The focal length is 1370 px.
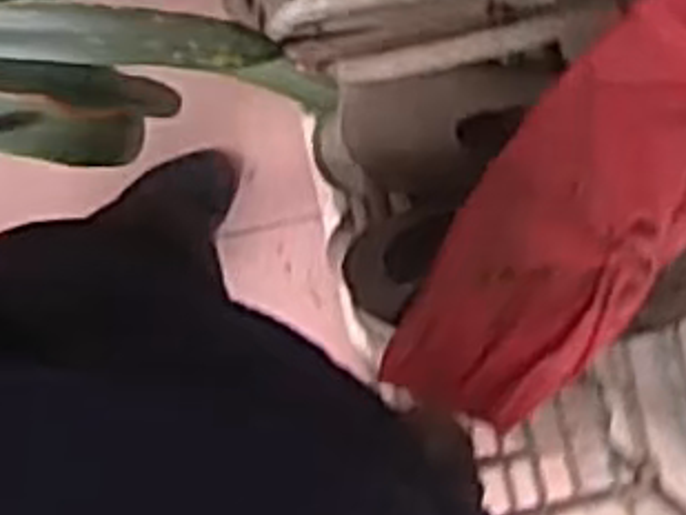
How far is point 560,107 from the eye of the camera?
89.7cm

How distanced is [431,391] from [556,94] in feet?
0.758

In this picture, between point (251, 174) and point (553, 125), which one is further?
point (251, 174)

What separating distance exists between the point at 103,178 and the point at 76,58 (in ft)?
1.788

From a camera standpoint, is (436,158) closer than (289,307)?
Yes

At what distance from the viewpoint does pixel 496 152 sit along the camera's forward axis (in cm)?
91.5

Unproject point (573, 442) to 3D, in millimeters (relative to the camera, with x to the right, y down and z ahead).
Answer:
(202, 162, 1206)

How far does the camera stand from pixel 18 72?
3.462ft

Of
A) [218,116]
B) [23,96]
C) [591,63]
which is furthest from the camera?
[218,116]

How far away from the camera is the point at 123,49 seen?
943mm

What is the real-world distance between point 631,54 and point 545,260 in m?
0.164

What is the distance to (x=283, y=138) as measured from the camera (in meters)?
1.454

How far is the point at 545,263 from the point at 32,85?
420mm

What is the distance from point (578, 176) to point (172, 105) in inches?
20.00

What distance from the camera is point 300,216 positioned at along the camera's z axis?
1.480 m

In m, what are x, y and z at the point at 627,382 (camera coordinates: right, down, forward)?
(0.253, 0.112, 1.224)

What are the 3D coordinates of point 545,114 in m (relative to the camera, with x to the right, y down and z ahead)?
(0.132, -0.094, 0.896)

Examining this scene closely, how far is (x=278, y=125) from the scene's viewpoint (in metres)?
1.450

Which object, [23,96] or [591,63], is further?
[23,96]

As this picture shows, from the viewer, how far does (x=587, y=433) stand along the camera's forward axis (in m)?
1.215

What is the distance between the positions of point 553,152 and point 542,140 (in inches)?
0.48

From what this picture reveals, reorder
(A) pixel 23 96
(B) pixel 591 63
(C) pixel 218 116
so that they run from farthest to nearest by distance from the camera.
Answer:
(C) pixel 218 116
(A) pixel 23 96
(B) pixel 591 63

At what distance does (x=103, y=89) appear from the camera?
108.9 cm
